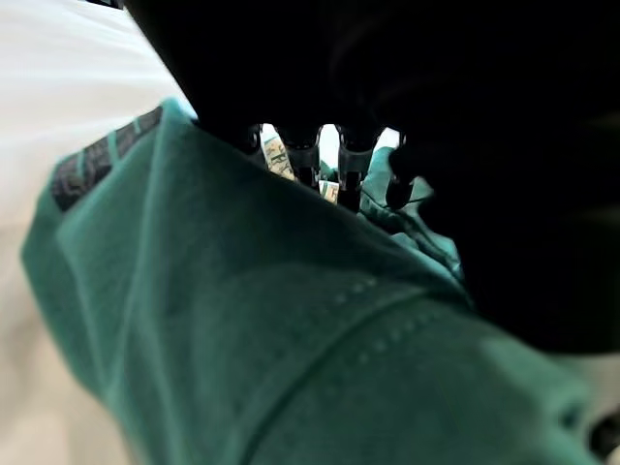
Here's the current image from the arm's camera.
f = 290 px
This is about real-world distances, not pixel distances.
the point at (354,276) / the point at (107,319) distance - 3.3 in
the point at (354,276) camera distance - 3.0 in
the point at (139,241) camera range - 3.8 in
the point at (107,319) distance from viewpoint - 3.9 in
the point at (113,262) distance from lens - 4.0 in
depth at the point at (164,186) - 3.7 in
estimated depth of the point at (412,296) - 2.8 in
dist the point at (412,296) to the point at (139,241) - 3.4 in
